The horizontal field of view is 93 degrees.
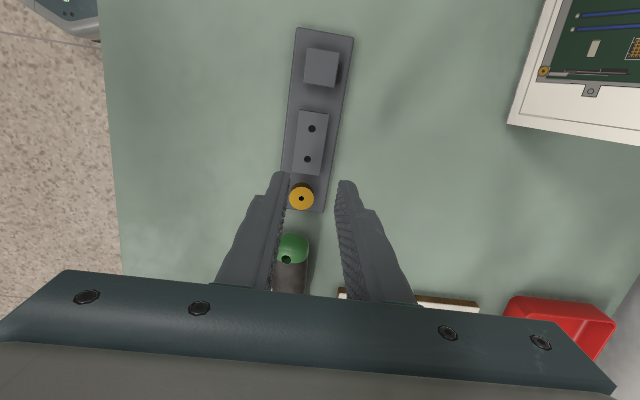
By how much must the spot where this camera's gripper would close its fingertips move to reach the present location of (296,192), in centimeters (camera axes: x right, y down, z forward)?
(-1.5, -0.1, 4.7)

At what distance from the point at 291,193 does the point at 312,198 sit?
0.060ft

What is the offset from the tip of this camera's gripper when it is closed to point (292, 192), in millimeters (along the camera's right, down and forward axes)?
(-18, -1, 47)

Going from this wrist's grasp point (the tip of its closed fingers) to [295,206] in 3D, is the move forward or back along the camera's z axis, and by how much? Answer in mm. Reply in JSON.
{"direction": "forward", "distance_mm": 52}

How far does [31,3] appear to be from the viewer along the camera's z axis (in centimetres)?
66.7

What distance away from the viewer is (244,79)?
9.39 inches

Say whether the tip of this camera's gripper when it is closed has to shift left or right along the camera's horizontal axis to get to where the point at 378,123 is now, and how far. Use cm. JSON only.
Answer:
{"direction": "right", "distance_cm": 5.4}

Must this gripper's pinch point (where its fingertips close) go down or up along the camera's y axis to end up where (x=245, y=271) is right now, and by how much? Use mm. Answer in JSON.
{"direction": "down", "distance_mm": 28}

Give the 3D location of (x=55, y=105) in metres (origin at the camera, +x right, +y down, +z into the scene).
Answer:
(-0.857, -0.306, 0.988)

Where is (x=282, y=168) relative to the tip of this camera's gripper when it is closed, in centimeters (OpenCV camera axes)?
(-2.7, -2.2, 5.2)

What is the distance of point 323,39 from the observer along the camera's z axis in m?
0.225

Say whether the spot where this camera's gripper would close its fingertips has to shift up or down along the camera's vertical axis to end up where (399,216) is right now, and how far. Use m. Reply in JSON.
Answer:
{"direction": "down", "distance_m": 0.021}

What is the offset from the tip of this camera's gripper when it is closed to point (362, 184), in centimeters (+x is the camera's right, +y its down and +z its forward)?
(4.3, -0.9, 6.6)

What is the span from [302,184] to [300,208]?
0.021 meters

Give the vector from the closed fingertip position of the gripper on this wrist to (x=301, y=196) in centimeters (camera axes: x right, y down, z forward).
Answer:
(-1.1, 0.2, 6.0)

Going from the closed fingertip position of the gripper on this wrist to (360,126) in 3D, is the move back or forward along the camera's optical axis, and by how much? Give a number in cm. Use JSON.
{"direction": "forward", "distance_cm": 4.7}

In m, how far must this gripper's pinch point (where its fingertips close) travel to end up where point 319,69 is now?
0.090

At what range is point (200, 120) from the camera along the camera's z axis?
0.249m

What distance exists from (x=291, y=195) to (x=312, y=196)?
0.018 metres

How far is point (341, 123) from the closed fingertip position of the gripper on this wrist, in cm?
7.7
